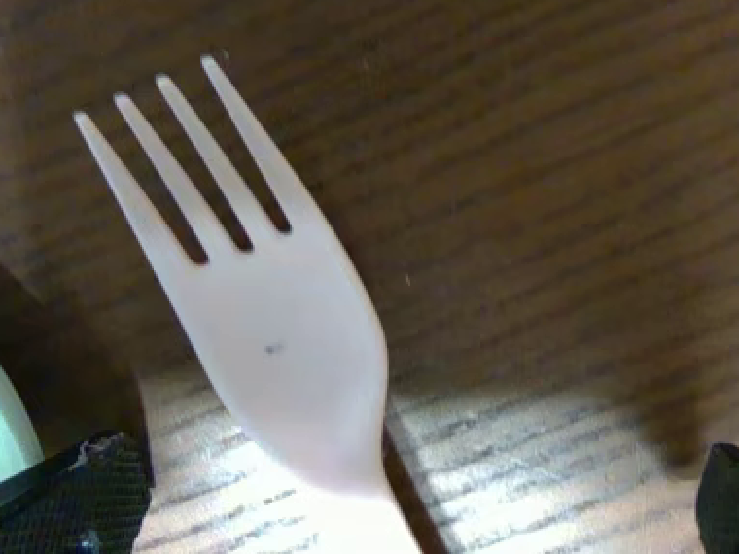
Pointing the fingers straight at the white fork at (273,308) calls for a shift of 1.9cm left and 2.8cm up.
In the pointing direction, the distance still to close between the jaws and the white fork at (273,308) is 0.5cm.
